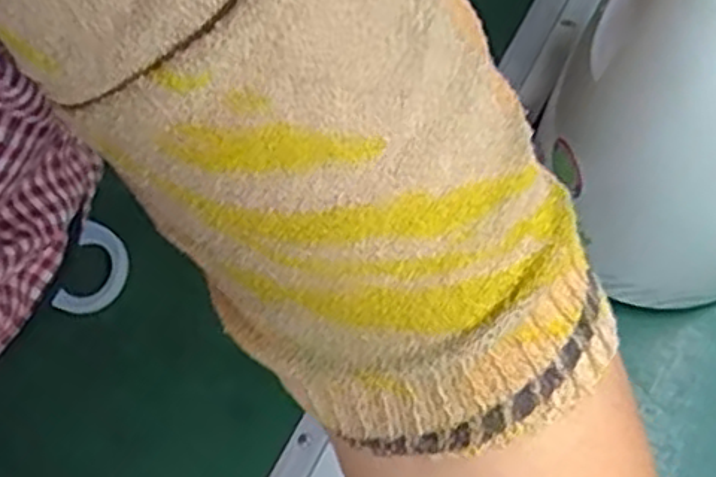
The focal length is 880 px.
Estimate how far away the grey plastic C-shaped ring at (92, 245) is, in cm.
55.2
